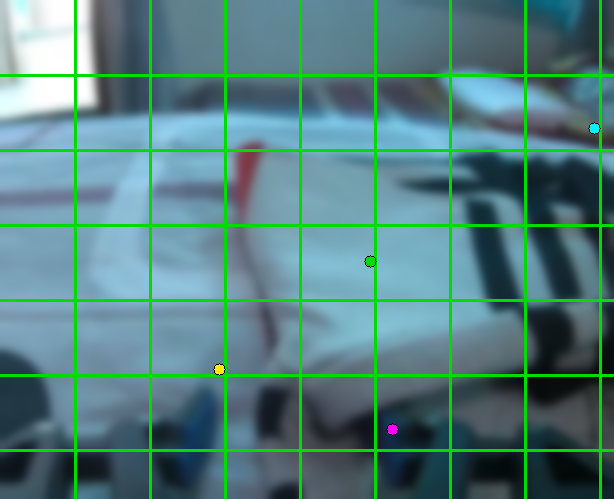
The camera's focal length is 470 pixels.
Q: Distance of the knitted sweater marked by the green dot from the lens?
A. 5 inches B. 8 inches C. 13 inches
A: B. 8 inches
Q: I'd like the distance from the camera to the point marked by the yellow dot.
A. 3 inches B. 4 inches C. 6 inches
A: C. 6 inches
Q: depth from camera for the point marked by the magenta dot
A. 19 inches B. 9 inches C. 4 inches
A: C. 4 inches
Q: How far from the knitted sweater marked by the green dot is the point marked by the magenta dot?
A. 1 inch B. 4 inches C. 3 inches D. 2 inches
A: B. 4 inches
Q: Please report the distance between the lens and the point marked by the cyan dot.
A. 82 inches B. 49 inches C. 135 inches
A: B. 49 inches
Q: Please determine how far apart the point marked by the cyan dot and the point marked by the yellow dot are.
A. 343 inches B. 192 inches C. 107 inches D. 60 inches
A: D. 60 inches
